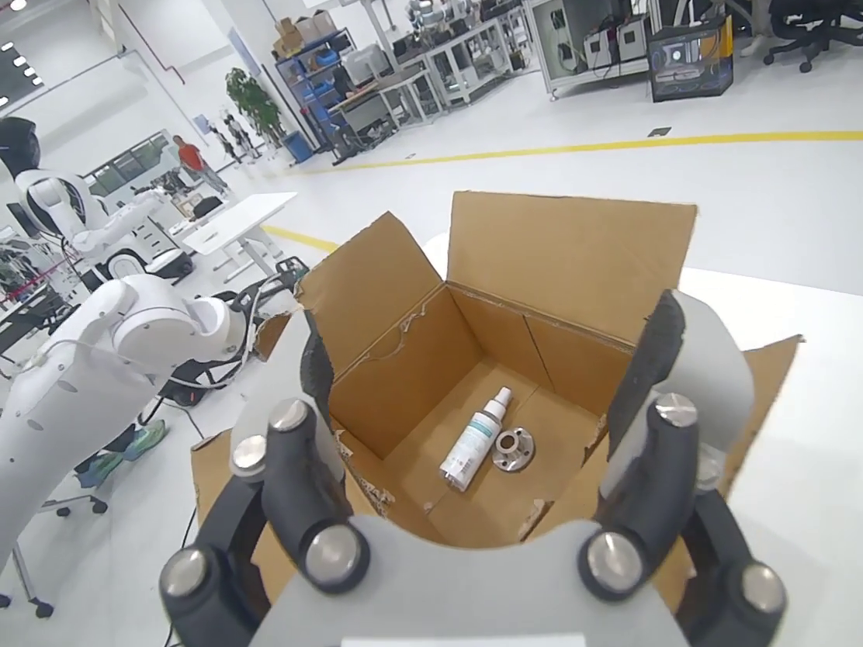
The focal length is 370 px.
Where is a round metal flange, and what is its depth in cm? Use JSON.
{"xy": [515, 444], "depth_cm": 44.4}
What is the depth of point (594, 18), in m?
3.119
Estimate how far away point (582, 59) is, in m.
3.232
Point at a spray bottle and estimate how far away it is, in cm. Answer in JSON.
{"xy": [467, 455], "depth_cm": 44.2}
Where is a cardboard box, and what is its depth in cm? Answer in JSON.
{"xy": [549, 291], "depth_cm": 37.6}
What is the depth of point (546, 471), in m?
0.426
